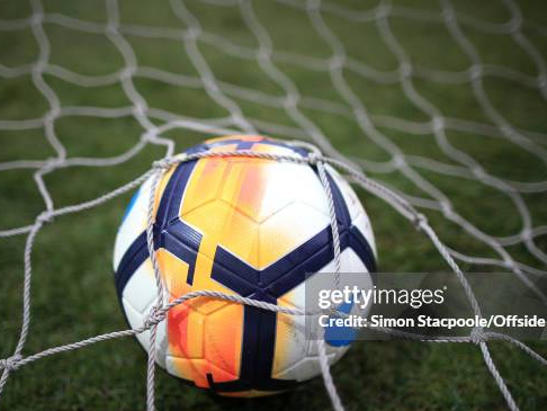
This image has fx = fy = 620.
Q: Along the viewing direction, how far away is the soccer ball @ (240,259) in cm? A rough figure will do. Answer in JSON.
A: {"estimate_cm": 50}
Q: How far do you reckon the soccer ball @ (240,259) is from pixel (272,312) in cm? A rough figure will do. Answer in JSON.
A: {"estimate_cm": 5}
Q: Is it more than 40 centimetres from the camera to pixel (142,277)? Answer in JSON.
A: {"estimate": true}
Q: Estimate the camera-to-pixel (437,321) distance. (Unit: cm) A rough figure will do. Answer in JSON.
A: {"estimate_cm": 70}
